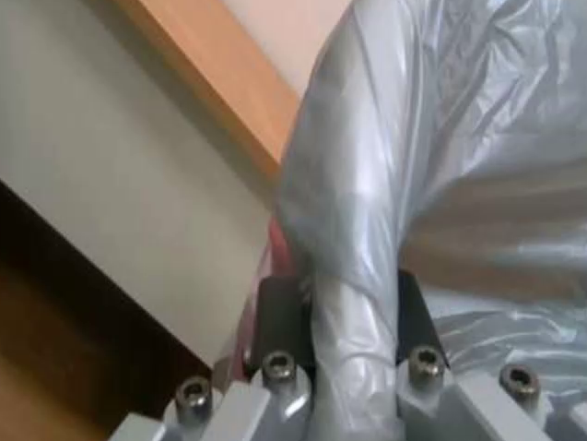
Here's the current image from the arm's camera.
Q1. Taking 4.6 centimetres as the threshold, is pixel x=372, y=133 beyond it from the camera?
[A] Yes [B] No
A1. A

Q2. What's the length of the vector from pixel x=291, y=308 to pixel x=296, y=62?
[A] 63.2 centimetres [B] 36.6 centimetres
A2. B

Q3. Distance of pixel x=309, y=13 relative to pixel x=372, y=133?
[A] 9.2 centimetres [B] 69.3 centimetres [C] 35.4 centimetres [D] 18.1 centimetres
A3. C

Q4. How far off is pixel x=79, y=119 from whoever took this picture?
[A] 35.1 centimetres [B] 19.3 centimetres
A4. A

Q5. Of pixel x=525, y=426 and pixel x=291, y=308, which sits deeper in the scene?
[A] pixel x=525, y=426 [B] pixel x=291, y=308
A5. B

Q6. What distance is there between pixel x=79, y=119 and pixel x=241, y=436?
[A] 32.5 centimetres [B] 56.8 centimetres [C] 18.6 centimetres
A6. A

